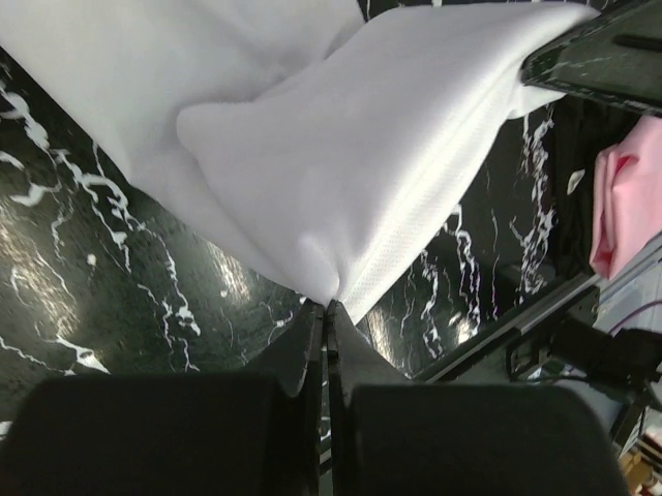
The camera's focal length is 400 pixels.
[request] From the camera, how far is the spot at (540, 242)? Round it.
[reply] 49 cm
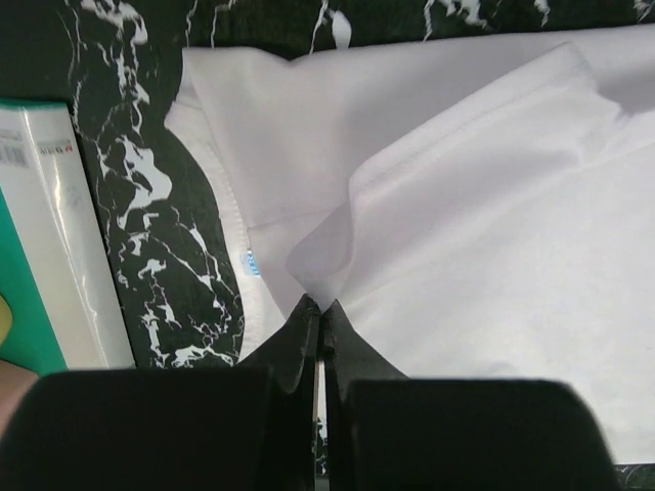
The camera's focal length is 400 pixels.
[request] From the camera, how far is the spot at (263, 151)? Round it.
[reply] 22 cm
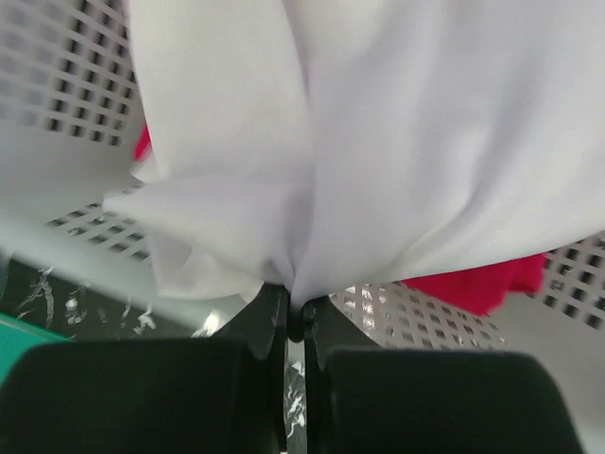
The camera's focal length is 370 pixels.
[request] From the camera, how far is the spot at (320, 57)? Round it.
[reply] 15 cm
